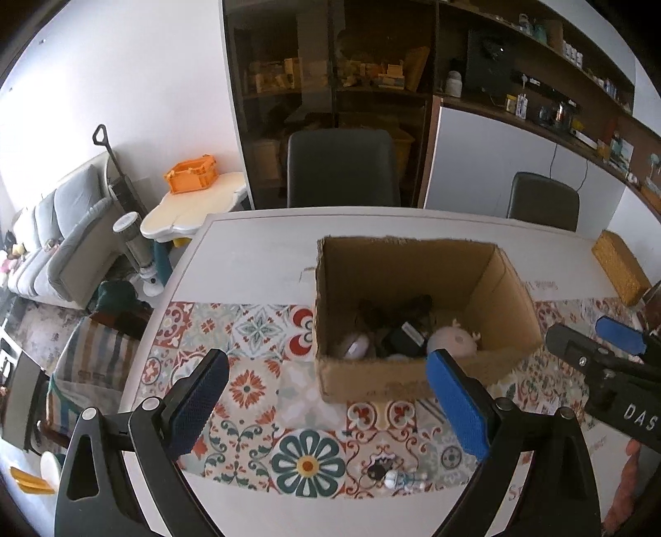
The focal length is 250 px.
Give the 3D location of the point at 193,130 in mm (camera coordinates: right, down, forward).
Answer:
(-821, -920, 1197)

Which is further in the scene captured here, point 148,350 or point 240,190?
point 240,190

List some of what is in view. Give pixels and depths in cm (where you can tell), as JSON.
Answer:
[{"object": "woven yellow box", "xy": [620, 269]}, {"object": "open cardboard box", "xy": [364, 378], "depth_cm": 21.8}, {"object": "small figure keychain", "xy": [397, 479], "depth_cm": 21.1}]

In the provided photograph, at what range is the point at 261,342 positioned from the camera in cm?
37.0

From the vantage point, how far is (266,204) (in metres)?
1.277

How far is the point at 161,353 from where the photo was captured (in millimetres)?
352

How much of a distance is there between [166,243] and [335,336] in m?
1.298

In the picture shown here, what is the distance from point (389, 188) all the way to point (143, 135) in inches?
64.29

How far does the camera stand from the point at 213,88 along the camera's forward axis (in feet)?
3.337

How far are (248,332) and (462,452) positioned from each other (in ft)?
1.188

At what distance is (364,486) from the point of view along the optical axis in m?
0.227

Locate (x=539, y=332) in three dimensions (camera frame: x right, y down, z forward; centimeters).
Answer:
(21.7, 5.3, 18.9)

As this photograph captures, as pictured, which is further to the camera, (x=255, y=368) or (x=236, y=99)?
(x=236, y=99)

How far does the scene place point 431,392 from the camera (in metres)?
0.270

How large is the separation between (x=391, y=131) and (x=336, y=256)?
1022 millimetres

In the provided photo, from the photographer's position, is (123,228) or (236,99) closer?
(236,99)

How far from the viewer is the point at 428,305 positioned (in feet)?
1.143

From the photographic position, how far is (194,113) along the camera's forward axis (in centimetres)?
111.5
